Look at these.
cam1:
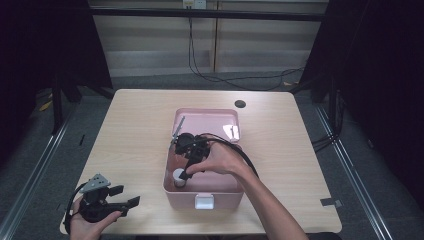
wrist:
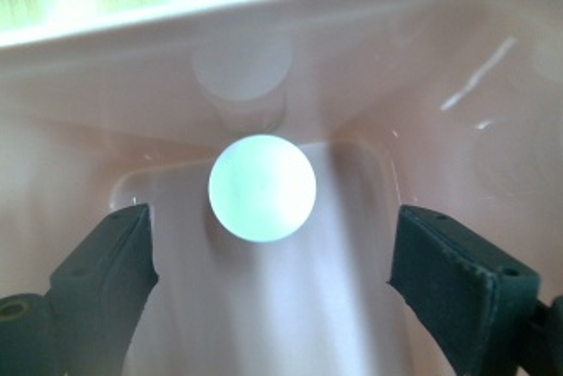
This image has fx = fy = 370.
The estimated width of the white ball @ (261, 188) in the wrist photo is 39 mm.
